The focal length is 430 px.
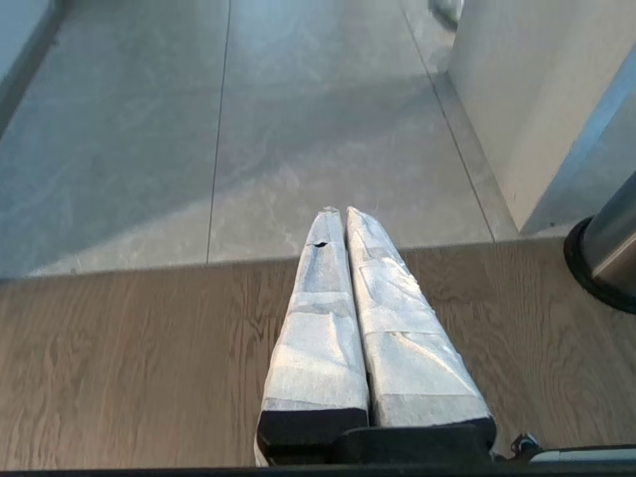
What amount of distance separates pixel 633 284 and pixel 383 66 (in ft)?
2.920

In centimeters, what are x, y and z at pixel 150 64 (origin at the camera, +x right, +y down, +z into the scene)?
(-53.1, -54.9, 134.8)

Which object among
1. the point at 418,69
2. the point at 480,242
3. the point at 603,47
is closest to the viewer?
the point at 603,47

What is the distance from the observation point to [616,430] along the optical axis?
2.294ft

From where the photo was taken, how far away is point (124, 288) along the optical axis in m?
0.858

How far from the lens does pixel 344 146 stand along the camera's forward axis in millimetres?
1108

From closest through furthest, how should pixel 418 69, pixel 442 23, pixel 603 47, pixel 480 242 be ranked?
pixel 603 47
pixel 480 242
pixel 418 69
pixel 442 23

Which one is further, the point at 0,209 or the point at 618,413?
the point at 0,209

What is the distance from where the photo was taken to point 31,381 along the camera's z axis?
2.446ft

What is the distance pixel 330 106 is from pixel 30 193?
80.0 cm

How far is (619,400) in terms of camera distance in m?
0.727

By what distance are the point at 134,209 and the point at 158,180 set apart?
0.100 m

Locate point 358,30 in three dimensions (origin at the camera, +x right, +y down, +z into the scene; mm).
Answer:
(134, -698, 1455)

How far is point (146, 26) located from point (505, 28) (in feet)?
3.903

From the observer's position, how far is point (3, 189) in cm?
102.5

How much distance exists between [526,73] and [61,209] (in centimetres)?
104.8

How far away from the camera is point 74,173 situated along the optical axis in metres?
1.059

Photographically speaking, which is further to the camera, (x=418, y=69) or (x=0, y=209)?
(x=418, y=69)

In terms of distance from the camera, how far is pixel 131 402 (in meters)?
0.725

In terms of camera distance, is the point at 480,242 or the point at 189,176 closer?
the point at 480,242

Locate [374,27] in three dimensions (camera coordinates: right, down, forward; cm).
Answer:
(18.9, -71.1, 146.6)

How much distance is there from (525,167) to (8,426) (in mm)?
1065

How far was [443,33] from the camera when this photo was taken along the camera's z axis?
143.3 centimetres
